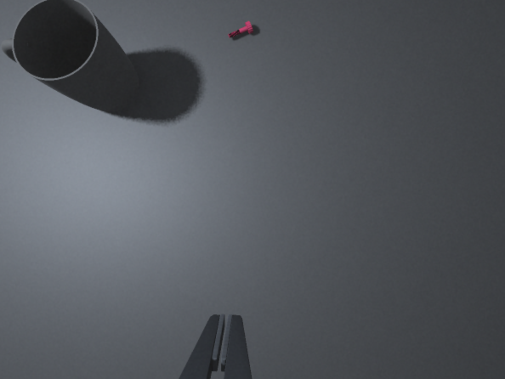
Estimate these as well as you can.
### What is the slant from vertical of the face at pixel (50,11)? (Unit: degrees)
0

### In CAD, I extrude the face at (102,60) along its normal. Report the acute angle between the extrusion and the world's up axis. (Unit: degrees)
89

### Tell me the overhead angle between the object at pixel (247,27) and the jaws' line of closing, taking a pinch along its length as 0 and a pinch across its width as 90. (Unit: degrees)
24

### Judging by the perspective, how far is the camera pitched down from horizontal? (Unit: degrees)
82

